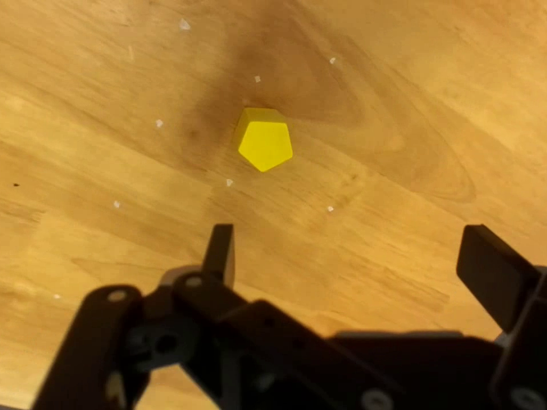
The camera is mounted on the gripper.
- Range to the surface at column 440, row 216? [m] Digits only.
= 0.42
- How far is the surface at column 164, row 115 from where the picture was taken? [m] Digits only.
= 0.34
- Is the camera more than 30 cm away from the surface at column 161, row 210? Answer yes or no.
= yes
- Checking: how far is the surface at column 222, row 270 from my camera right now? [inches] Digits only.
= 5
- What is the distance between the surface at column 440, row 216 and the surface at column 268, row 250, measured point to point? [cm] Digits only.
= 18
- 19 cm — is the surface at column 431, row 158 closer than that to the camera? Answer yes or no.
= no
